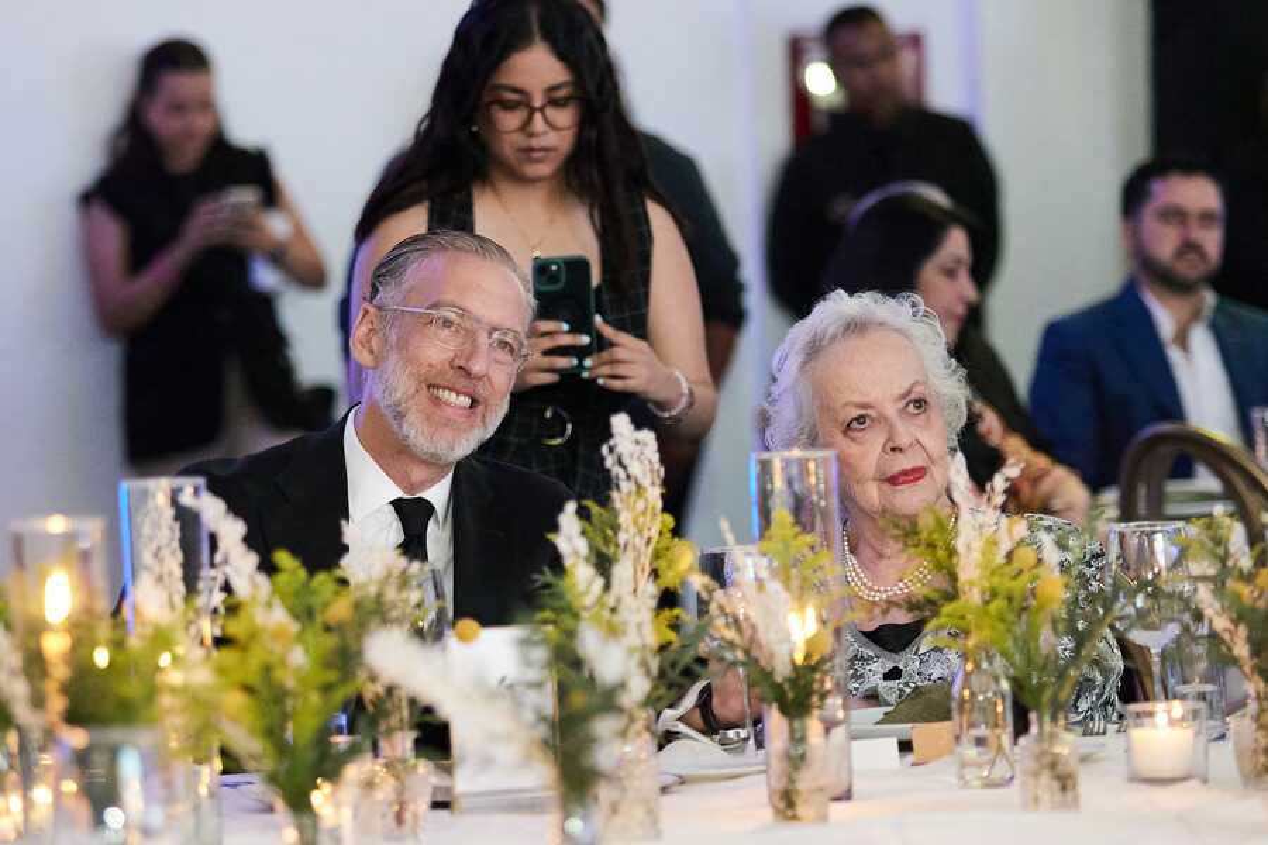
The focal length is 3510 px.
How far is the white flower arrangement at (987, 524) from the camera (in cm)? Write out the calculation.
Edges: (960, 451), (973, 599)
Physical size ~ 15.6 cm
Size in pixels = sqrt((973 - 960)**2 + (599 - 451)**2) = 149 px
Distance = focal length * physical size / size in pixels = 3510 * 15.6 / 149 = 367.5 cm
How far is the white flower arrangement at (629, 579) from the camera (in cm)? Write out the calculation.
Edges: (629, 419), (617, 703)
Physical size ~ 27.2 cm
Size in pixels = sqrt((629 - 617)**2 + (703 - 419)**2) = 284 px
Distance = focal length * physical size / size in pixels = 3510 * 27.2 / 284 = 336.2 cm
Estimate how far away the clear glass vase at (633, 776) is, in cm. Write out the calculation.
Edges: (630, 726), (632, 844)
Physical size ~ 11.2 cm
Size in pixels = sqrt((632 - 630)**2 + (844 - 726)**2) = 118 px
Distance = focal length * physical size / size in pixels = 3510 * 11.2 / 118 = 333.2 cm
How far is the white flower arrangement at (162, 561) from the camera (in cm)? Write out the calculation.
Edges: (150, 478), (161, 623)
Physical size ~ 14.1 cm
Size in pixels = sqrt((161 - 150)**2 + (623 - 478)**2) = 145 px
Distance = focal length * physical size / size in pixels = 3510 * 14.1 / 145 = 341.3 cm
